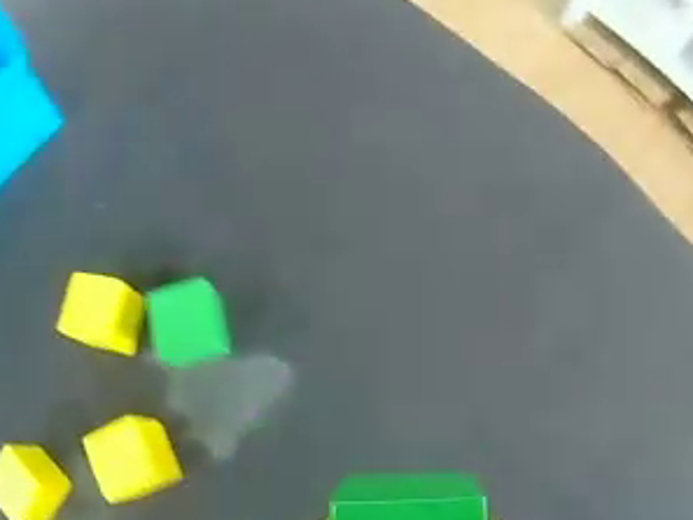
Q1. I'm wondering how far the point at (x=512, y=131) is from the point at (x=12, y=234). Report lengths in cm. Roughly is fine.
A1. 31 cm

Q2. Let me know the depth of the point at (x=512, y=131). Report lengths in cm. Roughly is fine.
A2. 27 cm

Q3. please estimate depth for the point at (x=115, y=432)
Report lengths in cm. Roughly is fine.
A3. 19 cm

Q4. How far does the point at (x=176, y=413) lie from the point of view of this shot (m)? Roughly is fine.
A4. 0.22 m

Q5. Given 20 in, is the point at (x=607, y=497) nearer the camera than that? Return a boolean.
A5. True

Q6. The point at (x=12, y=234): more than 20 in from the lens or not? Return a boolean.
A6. False

